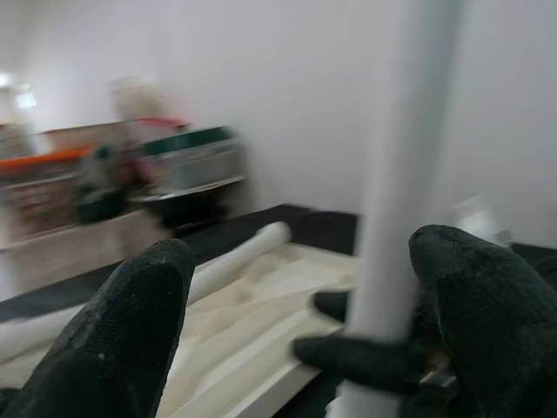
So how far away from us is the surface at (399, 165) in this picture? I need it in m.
Maybe 0.199 meters.
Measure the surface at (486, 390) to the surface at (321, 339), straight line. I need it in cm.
Roughly 16.6 centimeters.
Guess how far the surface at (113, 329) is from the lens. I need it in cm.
Somewhere near 6.3 centimeters.
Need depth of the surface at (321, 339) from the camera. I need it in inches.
About 8.8 inches from the camera.
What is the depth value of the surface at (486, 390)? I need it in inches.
Close to 2.6 inches.
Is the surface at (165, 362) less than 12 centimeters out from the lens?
yes
